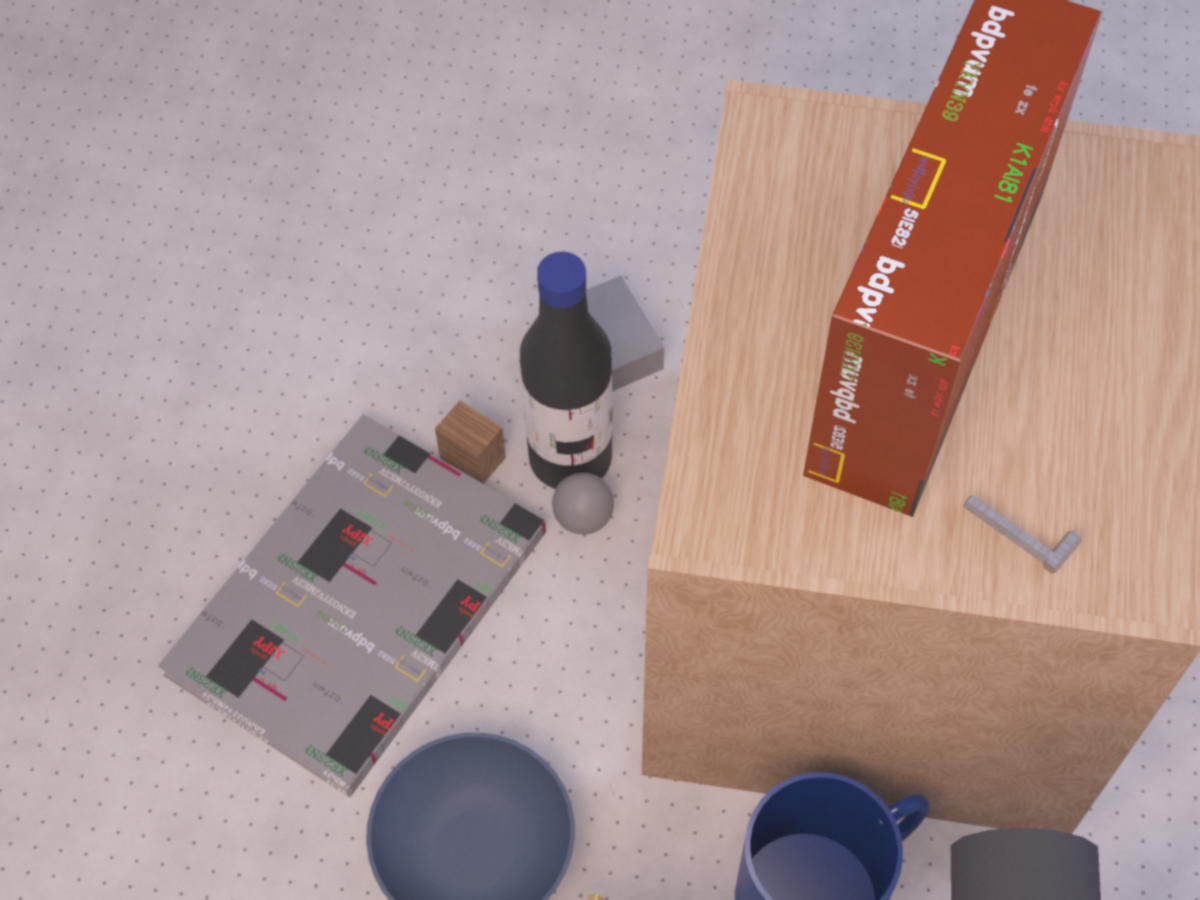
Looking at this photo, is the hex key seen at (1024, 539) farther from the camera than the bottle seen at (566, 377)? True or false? False.
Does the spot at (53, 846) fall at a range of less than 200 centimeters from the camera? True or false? True.
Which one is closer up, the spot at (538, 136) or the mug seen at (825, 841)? The mug seen at (825, 841).
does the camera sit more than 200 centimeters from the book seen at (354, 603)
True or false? False.
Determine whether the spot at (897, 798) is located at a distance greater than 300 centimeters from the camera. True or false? False.
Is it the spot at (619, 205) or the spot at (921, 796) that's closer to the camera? The spot at (921, 796).
